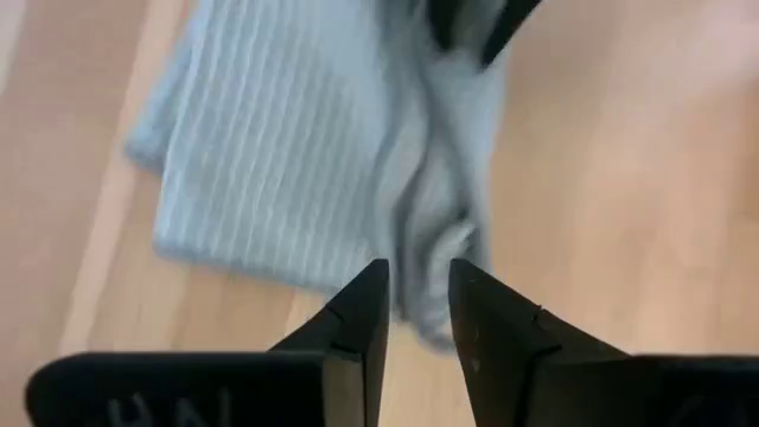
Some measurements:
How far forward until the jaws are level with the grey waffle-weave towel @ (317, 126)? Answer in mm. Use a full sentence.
The along-axis distance from the fingertips to the grey waffle-weave towel @ (317, 126) works out to 95 millimetres.
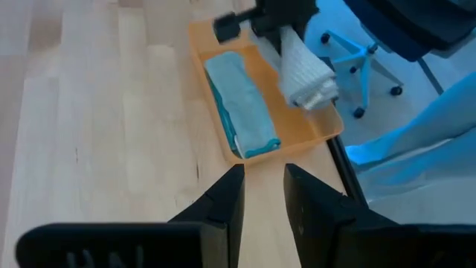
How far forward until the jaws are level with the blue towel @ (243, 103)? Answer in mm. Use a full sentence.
The along-axis distance from the fingertips to the blue towel @ (243, 103) works out to 298 millimetres.
